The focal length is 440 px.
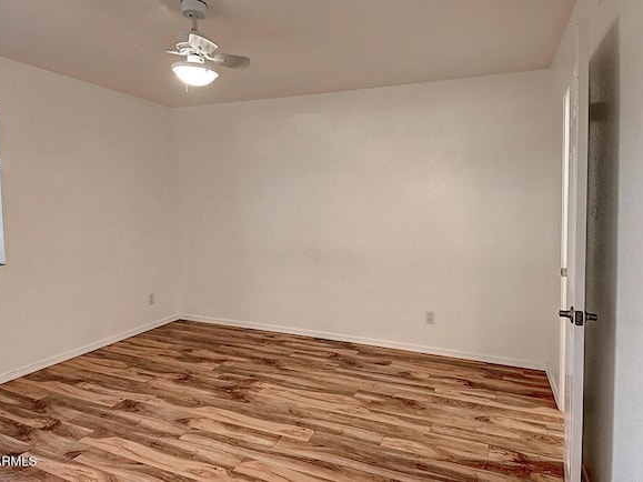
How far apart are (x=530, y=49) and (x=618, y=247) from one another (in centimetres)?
202

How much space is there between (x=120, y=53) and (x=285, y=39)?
4.13ft

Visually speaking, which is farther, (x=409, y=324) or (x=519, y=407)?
(x=409, y=324)

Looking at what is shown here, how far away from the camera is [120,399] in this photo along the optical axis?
3.11 metres

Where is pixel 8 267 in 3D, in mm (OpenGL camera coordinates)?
(-2428, -202, -3392)

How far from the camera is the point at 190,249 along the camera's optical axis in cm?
513

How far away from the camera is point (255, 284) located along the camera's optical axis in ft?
15.9

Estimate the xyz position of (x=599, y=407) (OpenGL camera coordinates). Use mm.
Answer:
(1214, -726, -1970)

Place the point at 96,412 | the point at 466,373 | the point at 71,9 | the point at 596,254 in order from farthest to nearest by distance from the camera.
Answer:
1. the point at 466,373
2. the point at 96,412
3. the point at 71,9
4. the point at 596,254

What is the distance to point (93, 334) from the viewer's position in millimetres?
4173

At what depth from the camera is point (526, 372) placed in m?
3.67

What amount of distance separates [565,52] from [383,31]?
1.12 m

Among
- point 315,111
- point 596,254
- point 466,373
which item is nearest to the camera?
point 596,254

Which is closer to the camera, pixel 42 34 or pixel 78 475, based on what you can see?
pixel 78 475

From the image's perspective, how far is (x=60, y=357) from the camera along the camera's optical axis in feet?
12.5

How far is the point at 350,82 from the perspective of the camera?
3.95 metres

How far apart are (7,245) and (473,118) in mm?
3905

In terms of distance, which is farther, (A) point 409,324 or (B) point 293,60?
(A) point 409,324

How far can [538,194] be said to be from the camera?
12.0 feet

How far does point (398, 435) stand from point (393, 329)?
1.65 m

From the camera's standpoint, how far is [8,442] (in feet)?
8.26

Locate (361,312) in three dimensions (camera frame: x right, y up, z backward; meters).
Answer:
(0.39, -0.70, -4.38)

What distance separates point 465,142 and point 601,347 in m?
2.32
